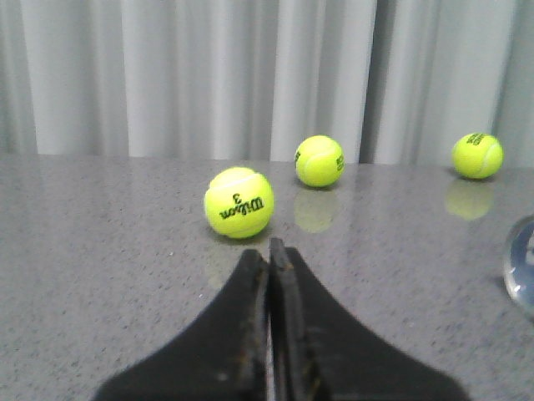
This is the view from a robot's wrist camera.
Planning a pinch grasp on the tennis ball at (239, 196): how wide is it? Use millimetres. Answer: The breadth of the tennis ball at (239, 196) is about 66 millimetres.
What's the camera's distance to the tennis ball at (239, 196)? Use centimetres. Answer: The distance between the lens and the tennis ball at (239, 196) is 37.0 centimetres.
